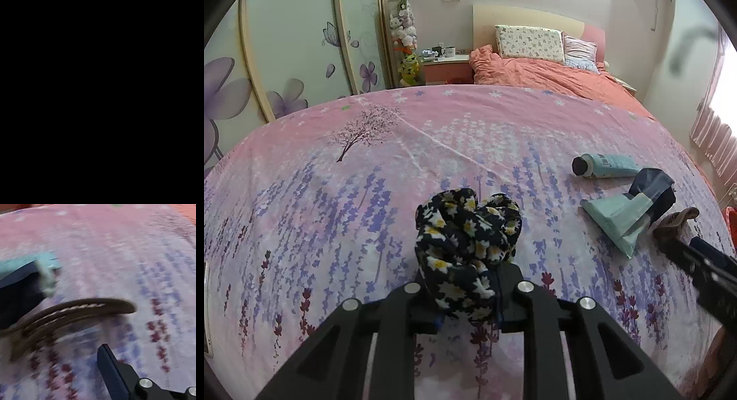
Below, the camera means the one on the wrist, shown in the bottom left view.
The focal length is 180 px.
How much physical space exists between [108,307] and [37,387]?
84 millimetres

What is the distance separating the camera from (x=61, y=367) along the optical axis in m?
0.125

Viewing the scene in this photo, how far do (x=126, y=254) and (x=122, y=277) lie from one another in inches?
1.74

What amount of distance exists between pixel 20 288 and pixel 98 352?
0.243 ft

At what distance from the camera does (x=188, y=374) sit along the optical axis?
12.5cm

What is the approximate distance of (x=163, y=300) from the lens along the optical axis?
173mm

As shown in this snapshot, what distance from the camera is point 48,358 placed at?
0.422 ft

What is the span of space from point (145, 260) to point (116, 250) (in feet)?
0.125

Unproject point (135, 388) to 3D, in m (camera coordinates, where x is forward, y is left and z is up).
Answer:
(0.078, -0.020, -0.040)

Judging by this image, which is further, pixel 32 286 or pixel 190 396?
pixel 32 286

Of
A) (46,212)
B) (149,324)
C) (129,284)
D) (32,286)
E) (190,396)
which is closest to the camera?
(190,396)

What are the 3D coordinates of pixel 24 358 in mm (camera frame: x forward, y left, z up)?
(126, 55, -45)

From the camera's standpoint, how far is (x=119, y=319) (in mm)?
156

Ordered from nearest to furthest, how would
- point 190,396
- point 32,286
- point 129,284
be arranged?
point 190,396
point 32,286
point 129,284

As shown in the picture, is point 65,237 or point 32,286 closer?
point 32,286

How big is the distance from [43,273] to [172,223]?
268 millimetres

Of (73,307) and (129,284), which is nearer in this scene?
(73,307)

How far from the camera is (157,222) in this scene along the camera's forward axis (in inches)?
11.22

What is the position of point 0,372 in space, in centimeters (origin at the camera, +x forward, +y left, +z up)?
(11.6, 7.2, -5.6)

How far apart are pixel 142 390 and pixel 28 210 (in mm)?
364

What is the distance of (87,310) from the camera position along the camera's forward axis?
0.147 meters

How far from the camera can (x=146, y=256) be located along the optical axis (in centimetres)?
21.6

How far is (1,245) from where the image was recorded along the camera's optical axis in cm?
22.9
